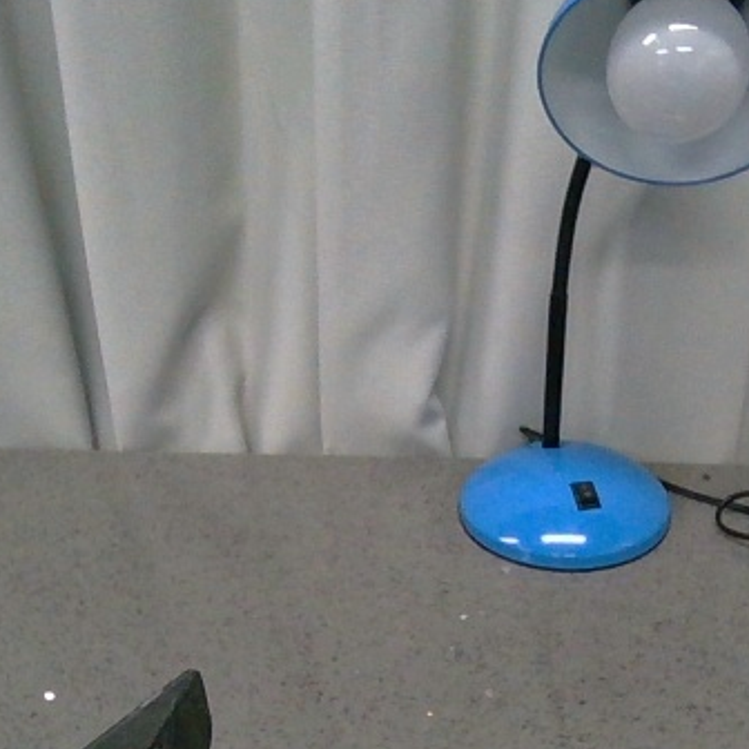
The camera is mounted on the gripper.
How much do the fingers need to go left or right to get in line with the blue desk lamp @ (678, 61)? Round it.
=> About 7 centimetres to the right.
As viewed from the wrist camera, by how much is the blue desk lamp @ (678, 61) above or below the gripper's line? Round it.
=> You need 4 centimetres up.
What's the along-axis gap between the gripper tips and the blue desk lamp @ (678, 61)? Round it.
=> The blue desk lamp @ (678, 61): 32 centimetres.
